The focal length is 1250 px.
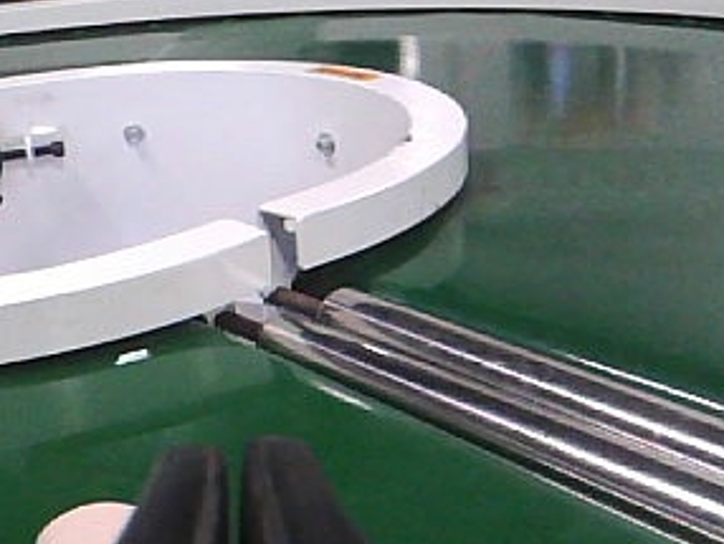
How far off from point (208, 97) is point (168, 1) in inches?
25.19

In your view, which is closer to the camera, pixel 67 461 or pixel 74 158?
pixel 67 461

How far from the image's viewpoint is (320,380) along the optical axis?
1.941ft

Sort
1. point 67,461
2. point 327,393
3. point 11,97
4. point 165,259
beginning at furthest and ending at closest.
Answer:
point 11,97 → point 165,259 → point 327,393 → point 67,461

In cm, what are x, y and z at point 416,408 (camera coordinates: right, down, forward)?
(2.4, 6.1, 56.5)

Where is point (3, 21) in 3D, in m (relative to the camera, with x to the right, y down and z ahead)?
(-0.482, -0.340, 1.645)

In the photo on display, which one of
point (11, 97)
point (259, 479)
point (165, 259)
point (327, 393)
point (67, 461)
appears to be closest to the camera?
point (259, 479)

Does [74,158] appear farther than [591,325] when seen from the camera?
Yes

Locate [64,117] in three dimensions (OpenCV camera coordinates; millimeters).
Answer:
(-272, -142, 1128)

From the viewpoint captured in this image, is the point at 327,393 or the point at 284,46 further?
the point at 284,46

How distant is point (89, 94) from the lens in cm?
113.1

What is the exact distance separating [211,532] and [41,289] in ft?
1.728

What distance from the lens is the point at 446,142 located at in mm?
814

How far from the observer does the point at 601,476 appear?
50.1 cm

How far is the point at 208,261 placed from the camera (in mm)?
647

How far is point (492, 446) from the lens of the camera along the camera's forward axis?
53.1cm

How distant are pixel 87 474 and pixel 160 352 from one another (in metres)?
0.118

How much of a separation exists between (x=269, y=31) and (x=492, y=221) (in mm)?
813

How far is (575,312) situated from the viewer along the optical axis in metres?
0.658

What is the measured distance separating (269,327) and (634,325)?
181 millimetres

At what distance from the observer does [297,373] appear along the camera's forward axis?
23.65 inches

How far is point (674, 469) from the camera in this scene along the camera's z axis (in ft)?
1.656

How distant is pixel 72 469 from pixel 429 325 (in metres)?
0.210
